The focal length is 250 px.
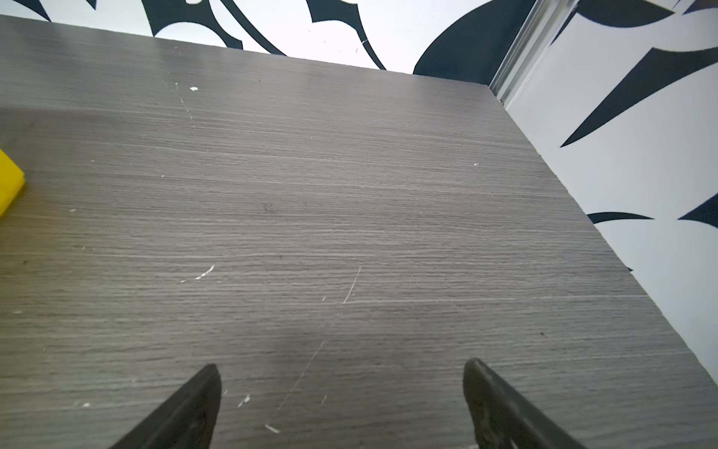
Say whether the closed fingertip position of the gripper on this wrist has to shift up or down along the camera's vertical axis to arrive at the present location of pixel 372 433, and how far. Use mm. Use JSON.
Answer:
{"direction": "down", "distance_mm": 44}

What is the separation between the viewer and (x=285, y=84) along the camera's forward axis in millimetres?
311

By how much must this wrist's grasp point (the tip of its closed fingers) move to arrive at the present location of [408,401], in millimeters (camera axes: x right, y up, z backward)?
(32, -36, -36)

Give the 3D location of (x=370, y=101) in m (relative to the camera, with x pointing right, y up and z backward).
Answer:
(0.027, 0.144, -0.320)

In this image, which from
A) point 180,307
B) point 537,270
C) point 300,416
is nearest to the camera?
point 300,416

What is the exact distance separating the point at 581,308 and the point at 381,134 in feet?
0.73

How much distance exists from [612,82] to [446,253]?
0.967 ft

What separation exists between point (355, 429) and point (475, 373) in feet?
0.23

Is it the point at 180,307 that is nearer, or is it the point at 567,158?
the point at 180,307

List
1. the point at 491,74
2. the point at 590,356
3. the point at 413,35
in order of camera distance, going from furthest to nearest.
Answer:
the point at 491,74, the point at 413,35, the point at 590,356

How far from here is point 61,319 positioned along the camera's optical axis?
0.13 metres

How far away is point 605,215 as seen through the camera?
0.29m

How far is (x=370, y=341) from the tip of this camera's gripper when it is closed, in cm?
5.5

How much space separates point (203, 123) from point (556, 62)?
0.46m

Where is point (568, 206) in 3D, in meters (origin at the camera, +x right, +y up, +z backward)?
(0.224, 0.015, -0.257)

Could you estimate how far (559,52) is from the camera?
1.127 feet

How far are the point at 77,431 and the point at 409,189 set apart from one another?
0.24 meters

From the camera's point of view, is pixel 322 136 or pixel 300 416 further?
pixel 322 136

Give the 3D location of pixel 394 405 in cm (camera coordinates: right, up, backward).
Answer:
(2.3, -8.7, -12.9)

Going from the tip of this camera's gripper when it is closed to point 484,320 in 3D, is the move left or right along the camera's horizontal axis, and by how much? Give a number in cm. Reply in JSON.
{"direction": "right", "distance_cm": 9.1}

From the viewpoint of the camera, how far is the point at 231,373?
0.13m

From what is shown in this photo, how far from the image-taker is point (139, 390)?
11.8cm

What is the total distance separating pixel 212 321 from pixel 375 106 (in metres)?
0.28

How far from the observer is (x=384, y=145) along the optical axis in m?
0.27

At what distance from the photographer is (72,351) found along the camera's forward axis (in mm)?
123

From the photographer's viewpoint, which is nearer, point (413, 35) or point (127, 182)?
point (127, 182)

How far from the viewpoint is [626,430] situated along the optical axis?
14.1 centimetres
